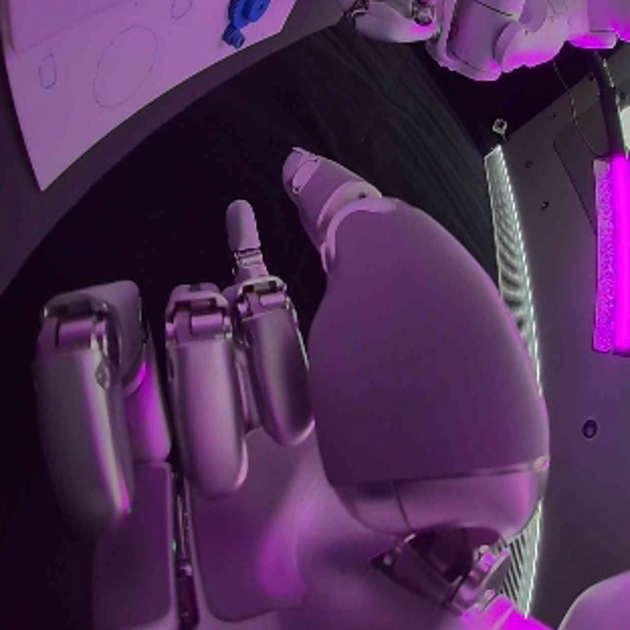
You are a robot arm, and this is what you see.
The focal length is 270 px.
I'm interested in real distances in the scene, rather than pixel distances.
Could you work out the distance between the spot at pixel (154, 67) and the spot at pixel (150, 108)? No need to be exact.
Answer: 3 inches
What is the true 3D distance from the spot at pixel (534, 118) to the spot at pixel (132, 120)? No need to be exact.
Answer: 125 inches
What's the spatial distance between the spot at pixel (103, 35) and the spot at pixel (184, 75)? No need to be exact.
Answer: 5 inches
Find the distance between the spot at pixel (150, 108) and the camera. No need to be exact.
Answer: 9 inches
